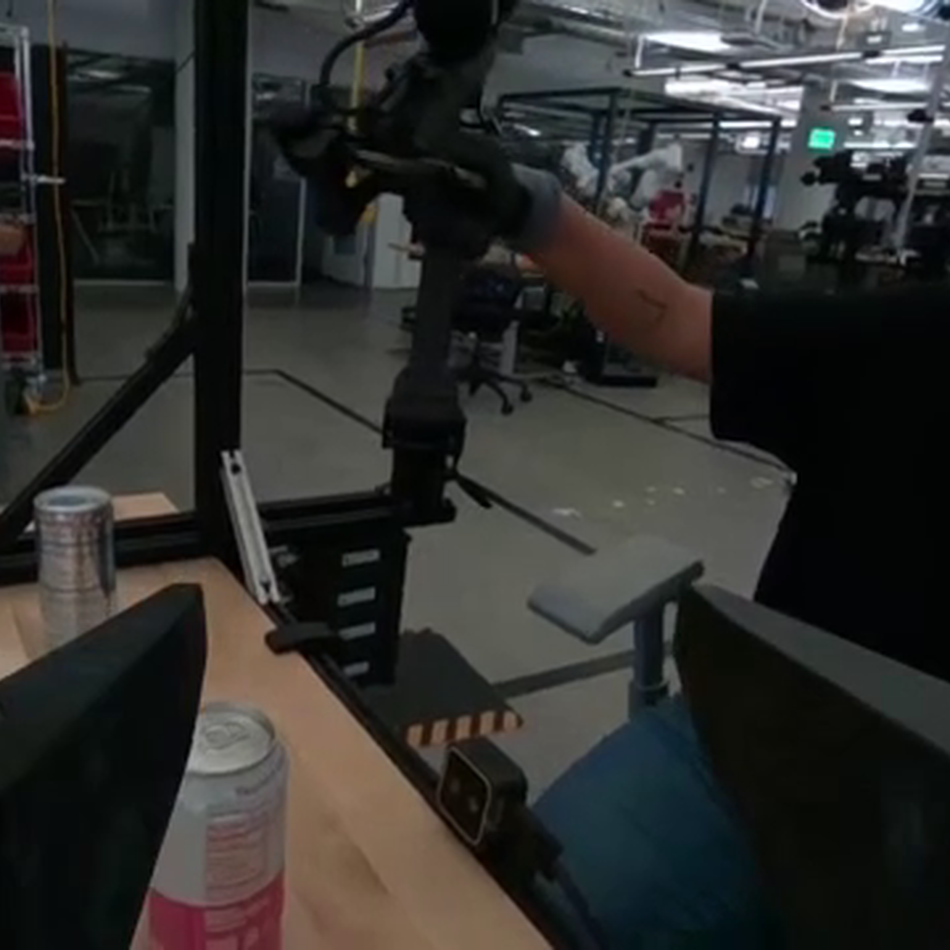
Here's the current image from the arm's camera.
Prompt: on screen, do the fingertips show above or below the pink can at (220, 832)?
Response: above

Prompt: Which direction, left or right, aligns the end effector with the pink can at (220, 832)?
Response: left

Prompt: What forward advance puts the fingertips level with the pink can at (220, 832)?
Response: around 0.189 metres

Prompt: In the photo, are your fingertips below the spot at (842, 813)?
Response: no

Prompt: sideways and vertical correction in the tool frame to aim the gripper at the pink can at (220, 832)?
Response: left 0.078 metres; down 0.204 metres

